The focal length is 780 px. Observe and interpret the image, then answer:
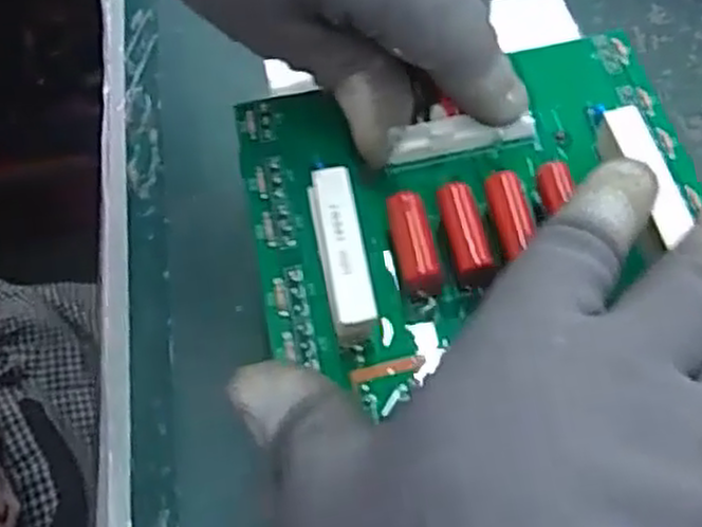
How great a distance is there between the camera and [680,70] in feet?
1.32

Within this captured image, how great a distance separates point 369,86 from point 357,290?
5.9 cm

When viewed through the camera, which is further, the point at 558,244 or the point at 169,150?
the point at 169,150

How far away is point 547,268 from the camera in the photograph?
0.18m

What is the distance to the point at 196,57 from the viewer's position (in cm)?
42.6

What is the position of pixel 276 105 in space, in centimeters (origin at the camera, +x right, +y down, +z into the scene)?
(-2.5, -5.4, 26.3)

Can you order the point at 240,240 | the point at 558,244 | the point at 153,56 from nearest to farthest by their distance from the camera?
the point at 558,244 → the point at 240,240 → the point at 153,56

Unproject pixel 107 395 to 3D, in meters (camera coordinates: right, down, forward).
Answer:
(-0.100, 0.053, 0.340)

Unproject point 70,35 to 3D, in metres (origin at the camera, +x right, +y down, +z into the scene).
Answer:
(-0.368, -0.301, 1.021)

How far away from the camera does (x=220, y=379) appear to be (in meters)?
0.35

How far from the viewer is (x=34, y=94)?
103.2cm

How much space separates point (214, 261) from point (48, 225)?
0.75 m

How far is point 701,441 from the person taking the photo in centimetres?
15.5

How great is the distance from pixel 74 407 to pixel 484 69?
32.5 centimetres

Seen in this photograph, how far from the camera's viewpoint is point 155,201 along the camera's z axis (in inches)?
15.20

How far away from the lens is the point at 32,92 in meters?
1.03

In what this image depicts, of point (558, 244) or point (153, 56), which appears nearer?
point (558, 244)

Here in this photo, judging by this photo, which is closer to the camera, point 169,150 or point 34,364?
point 169,150

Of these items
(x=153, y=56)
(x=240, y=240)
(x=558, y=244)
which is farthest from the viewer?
(x=153, y=56)

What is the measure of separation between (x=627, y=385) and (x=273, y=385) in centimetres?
9.1

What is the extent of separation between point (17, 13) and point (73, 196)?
1.082ft

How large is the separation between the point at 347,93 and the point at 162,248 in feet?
0.59

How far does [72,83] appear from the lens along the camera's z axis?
1.03 metres
